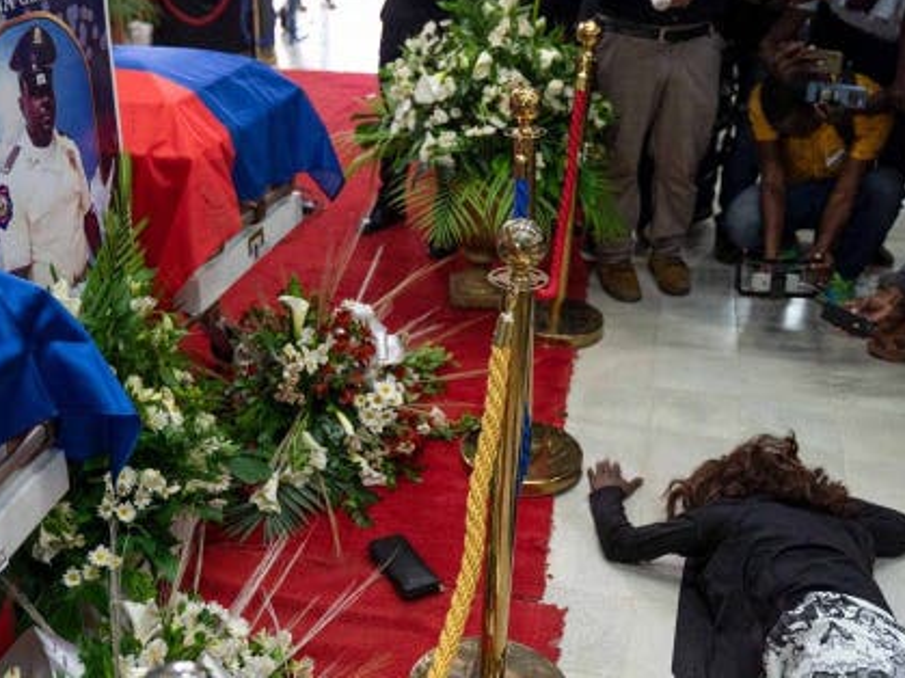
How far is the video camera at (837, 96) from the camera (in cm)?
439.8
